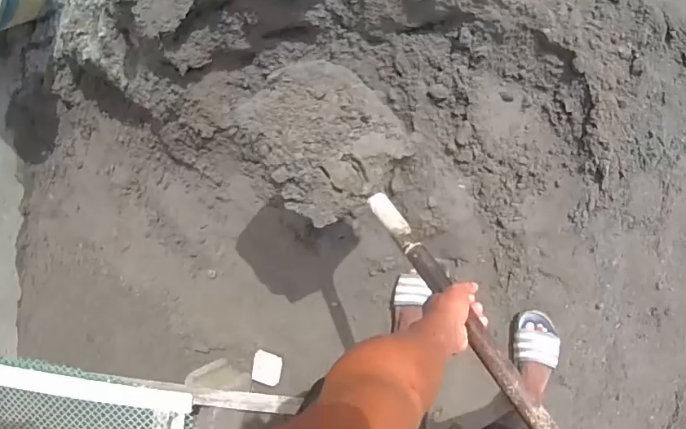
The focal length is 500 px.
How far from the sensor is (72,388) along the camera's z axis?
3.609 ft

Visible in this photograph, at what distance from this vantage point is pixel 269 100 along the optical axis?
83.2 cm

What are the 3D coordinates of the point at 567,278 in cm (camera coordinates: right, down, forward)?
(55.8, 14.9, 115.9)

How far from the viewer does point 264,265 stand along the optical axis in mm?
1433

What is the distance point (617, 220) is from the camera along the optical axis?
1109 millimetres

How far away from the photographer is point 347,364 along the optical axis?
1.342 ft

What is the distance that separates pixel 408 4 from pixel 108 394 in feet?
3.87

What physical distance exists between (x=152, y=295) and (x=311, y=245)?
2.017 ft

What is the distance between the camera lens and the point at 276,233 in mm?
1414

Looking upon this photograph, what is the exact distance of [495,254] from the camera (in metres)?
1.18

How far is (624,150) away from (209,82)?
109.5cm

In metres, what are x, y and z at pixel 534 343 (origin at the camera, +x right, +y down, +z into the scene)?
(0.468, 0.314, 1.142)

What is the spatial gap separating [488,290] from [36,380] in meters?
1.21

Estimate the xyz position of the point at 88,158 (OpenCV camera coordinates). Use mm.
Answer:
(-933, -238, 1662)

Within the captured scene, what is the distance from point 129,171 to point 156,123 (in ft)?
0.86

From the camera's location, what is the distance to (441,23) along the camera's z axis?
1115 millimetres

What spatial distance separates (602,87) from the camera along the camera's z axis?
3.528 ft
